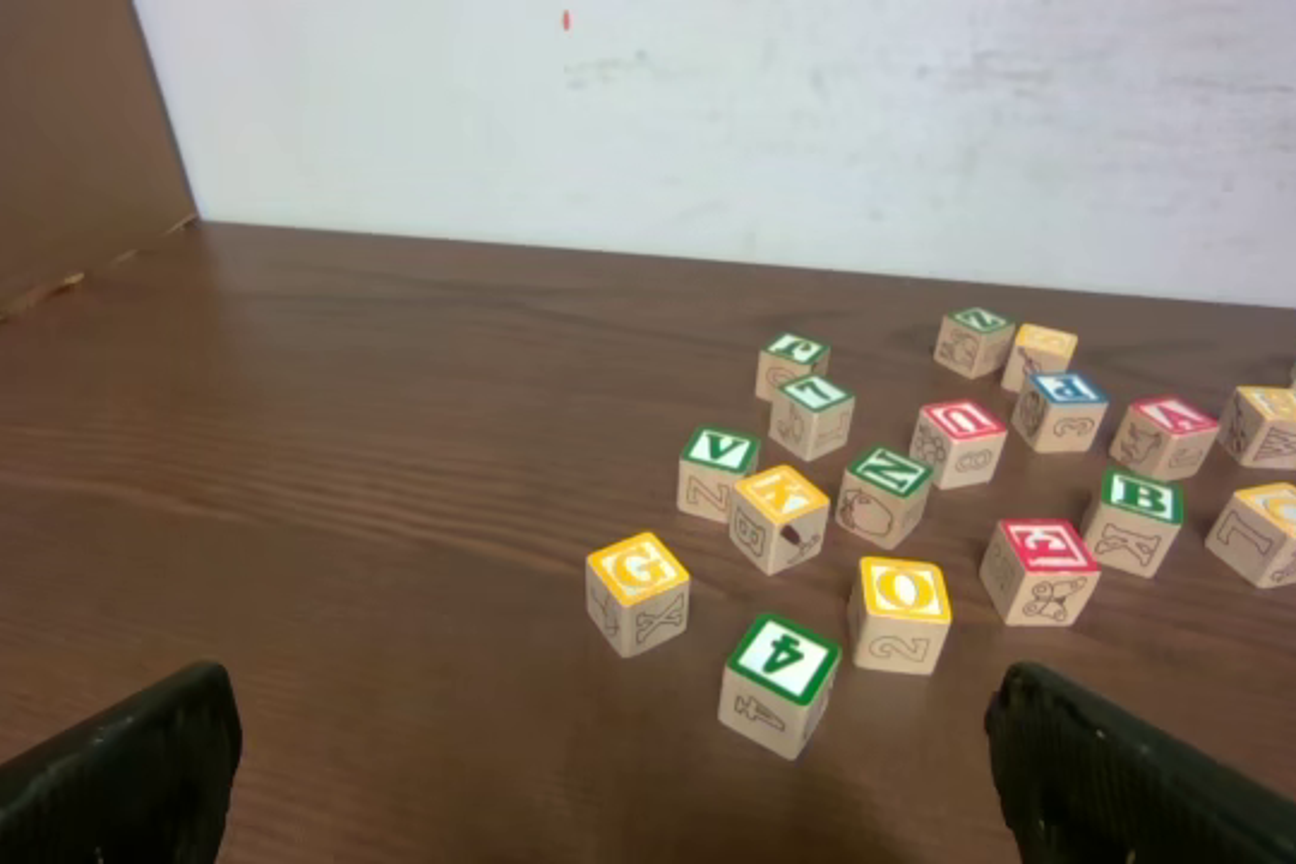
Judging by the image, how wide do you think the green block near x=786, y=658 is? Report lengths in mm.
30 millimeters.
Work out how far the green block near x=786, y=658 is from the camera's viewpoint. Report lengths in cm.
26.0 centimeters.
